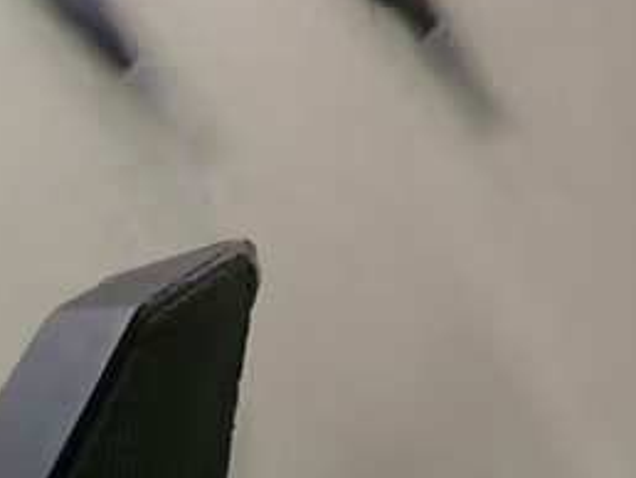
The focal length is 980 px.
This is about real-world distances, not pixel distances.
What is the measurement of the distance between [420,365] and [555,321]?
2.1 cm

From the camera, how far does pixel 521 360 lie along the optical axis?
0.429 ft

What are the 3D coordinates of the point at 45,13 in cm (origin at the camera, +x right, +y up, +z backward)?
(-4.9, 4.1, -18.4)

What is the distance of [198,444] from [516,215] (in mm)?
74

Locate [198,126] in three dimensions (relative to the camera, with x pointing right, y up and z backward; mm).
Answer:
(-19, 18, -163)

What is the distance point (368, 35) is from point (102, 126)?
0.05 metres

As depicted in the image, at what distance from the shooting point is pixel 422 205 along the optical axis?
0.15m

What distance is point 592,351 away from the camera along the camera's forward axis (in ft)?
0.43

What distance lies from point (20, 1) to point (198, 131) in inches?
1.97

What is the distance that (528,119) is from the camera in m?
0.16

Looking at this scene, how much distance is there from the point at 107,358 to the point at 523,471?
0.07 meters

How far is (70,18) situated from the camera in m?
0.18

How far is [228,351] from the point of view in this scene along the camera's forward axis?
9.6cm

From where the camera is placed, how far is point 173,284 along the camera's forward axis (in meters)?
0.09

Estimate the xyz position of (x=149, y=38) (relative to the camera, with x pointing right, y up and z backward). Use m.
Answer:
(-0.029, 0.036, -0.177)

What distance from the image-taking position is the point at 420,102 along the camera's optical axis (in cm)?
16.3

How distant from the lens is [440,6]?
6.97 inches
